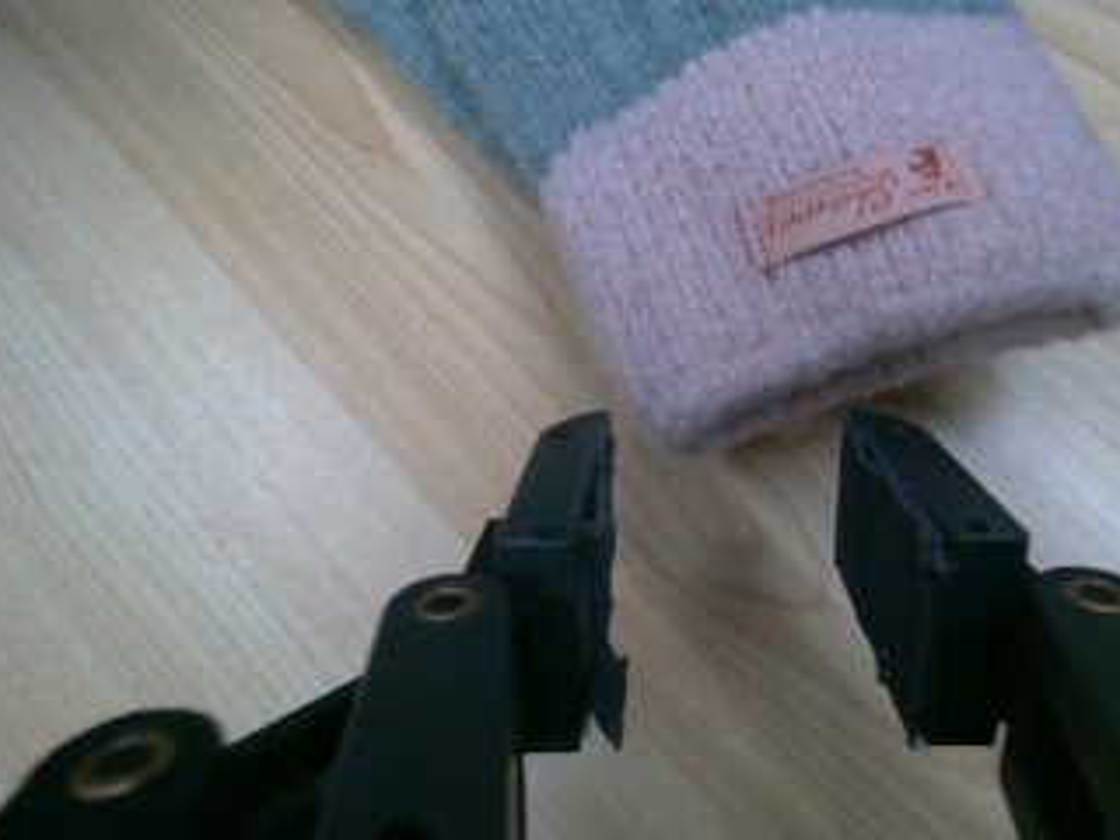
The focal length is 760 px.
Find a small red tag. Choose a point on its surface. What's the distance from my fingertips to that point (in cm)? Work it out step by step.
Where the fingertips would meet: at (723, 463), depth: about 11.2 cm
Small red tag: at (897, 183), depth: about 10.2 cm
Ahead = object depth - fingertip depth = 10.2 - 11.2 = -1.0 cm
Right of the fingertips: about 2.3 cm
Down from the fingertips: about -3.8 cm
Straight-line distance = sqrt(ahead^2 + right^2 + down^2) = sqrt((-1.0)^2 + 2.3^2 + (-3.8)^2) = 4.6 cm
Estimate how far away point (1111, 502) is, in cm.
13.1
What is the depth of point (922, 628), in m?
0.073
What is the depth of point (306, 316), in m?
0.141
